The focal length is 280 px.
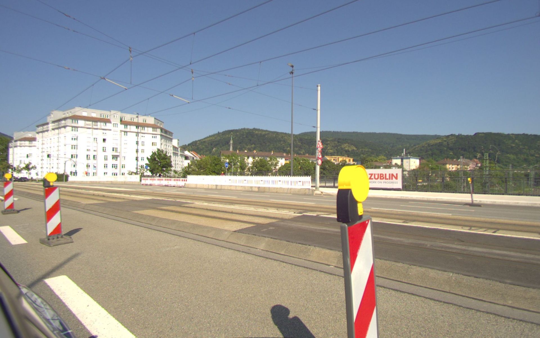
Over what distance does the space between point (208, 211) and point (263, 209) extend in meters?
1.87

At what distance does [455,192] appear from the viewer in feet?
74.5

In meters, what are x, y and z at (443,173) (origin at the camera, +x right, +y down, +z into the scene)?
(14.72, 0.43, 23.23)

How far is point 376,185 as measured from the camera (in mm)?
26698

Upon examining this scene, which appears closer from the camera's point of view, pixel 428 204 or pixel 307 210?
pixel 307 210

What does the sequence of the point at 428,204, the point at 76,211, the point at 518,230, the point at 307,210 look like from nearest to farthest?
1. the point at 518,230
2. the point at 307,210
3. the point at 76,211
4. the point at 428,204

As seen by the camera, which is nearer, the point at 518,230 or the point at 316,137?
the point at 518,230

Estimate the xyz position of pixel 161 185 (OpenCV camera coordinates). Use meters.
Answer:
(-14.18, 2.27, 38.26)

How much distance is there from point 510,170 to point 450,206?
33.3 feet

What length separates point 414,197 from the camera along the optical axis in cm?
2001

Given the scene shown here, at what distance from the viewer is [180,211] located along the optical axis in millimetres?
9439

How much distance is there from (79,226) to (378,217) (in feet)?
28.1

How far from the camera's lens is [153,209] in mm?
10311

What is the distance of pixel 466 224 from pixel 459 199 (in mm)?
13423

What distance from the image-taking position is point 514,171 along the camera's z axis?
20442mm

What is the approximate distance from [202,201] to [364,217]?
8221 millimetres

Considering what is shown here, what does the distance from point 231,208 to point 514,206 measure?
16300mm

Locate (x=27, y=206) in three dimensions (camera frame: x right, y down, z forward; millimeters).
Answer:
(-10952, 1726, 12879)

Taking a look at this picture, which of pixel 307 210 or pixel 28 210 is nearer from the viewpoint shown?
pixel 307 210

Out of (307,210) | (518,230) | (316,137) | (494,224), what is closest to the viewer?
(518,230)

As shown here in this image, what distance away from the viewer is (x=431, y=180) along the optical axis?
2378 centimetres

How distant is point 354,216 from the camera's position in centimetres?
847

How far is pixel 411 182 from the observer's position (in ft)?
81.4
